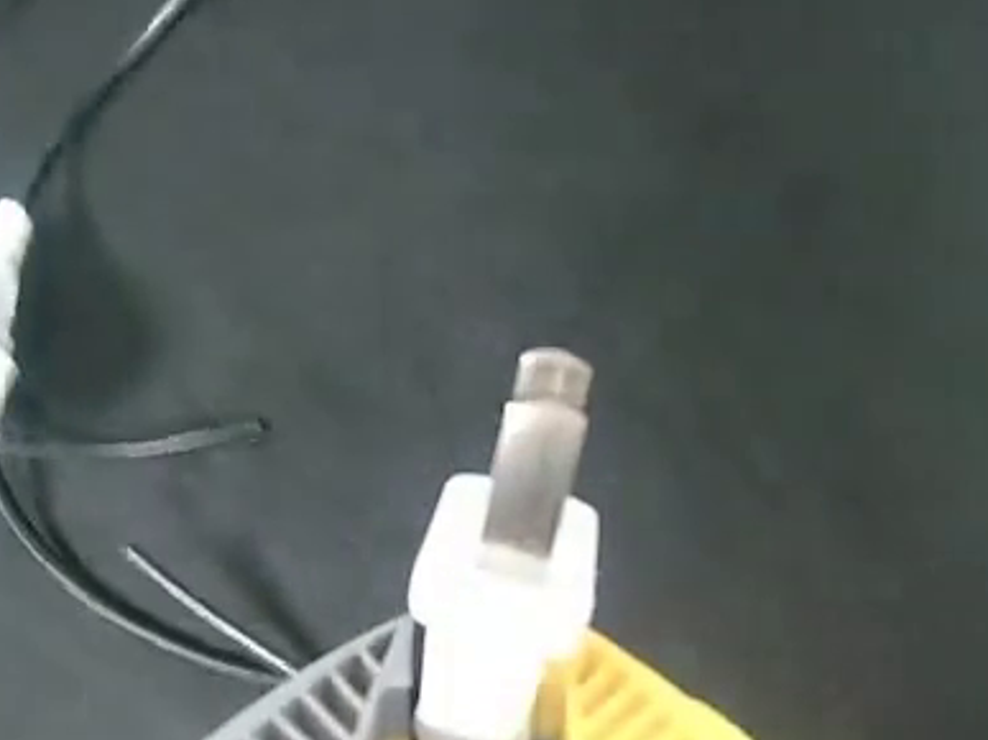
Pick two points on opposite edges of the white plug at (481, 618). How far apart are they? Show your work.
Actual span ~ 1.8 cm
Edge pixels: (412, 592), (572, 652)
Span in pixels = sqrt((572 - 412)**2 + (652 - 592)**2) = 171 px
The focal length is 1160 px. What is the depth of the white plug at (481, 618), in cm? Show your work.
Depth = focal length * actual span / span in pixels = 1160 * 1.8 / 171 = 12.2 cm
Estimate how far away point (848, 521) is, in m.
0.286
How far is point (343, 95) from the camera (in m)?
0.312
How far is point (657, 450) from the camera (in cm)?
29.5
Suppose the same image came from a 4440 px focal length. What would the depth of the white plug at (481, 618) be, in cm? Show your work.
Depth = focal length * actual span / span in pixels = 4440 * 1.8 / 171 = 46.7 cm
